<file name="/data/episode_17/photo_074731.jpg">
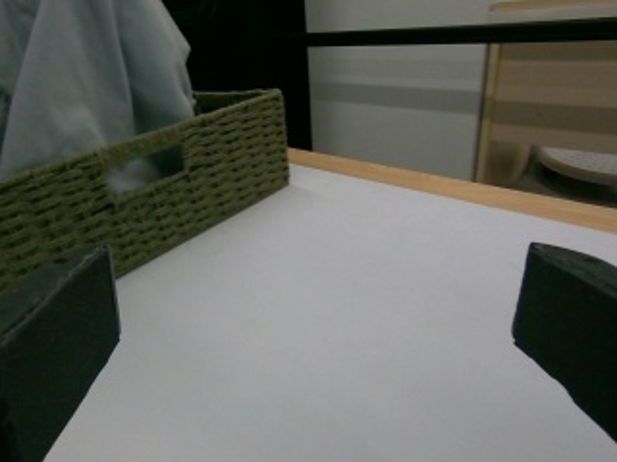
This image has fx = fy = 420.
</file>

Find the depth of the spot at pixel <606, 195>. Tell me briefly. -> Close to 1.654 meters.
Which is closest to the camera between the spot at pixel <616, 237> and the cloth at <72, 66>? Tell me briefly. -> The cloth at <72, 66>, by the look of it.
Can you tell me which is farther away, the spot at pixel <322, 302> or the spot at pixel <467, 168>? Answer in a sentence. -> The farther one is the spot at pixel <467, 168>.
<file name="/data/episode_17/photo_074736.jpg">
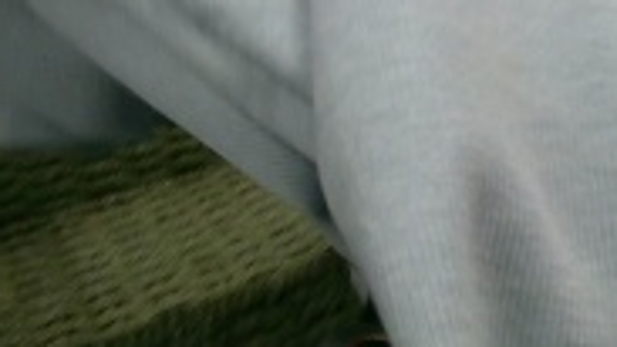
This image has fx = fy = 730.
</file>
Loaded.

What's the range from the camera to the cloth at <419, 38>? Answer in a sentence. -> It's 0.074 meters away.
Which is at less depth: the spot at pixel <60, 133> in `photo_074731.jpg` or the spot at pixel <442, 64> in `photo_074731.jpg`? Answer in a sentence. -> It's the spot at pixel <60, 133> in `photo_074731.jpg`.
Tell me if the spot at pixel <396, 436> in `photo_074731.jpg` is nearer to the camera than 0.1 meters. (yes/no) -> no
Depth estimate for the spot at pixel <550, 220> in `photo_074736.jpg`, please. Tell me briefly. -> 0.074 meters, roughly.
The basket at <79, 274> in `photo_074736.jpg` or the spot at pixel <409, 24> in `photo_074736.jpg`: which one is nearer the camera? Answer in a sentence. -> The spot at pixel <409, 24> in `photo_074736.jpg` is closer.
